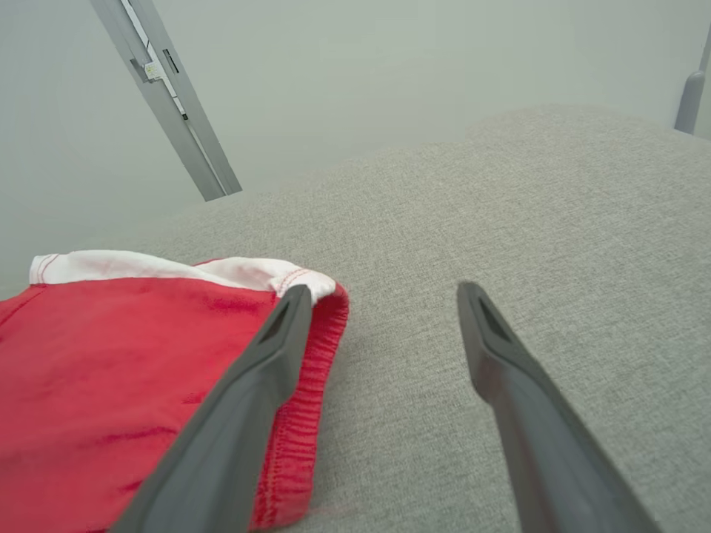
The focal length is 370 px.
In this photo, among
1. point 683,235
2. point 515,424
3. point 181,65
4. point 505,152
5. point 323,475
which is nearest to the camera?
point 515,424

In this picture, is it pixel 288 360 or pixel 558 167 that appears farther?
pixel 558 167

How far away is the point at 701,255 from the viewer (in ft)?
0.607

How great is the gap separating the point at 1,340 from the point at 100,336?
3.41 inches

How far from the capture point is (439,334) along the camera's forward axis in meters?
0.185

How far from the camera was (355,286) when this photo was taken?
0.224 m

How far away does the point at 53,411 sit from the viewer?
0.182 m

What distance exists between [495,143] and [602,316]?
0.730 feet

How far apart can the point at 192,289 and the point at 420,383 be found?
5.92 inches

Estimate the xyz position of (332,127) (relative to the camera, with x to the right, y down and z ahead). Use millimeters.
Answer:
(-43, -255, 669)

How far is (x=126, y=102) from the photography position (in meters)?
0.593

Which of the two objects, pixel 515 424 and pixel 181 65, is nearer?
pixel 515 424

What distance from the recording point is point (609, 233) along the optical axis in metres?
0.213

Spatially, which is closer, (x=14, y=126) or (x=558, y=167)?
(x=558, y=167)

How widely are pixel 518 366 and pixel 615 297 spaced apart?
0.459 feet

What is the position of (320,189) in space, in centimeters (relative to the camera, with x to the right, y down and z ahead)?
(-3.4, -7.4, 35.2)

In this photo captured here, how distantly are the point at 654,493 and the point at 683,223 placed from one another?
16.6 cm

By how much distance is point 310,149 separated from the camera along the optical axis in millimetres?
686

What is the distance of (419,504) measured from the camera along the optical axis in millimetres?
133

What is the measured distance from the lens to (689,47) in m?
0.676

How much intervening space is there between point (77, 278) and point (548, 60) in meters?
0.789

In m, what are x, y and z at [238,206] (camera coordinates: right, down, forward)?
(-0.116, -0.059, 0.366)

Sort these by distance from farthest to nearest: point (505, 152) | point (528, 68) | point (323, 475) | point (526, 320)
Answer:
point (528, 68) > point (505, 152) > point (526, 320) > point (323, 475)
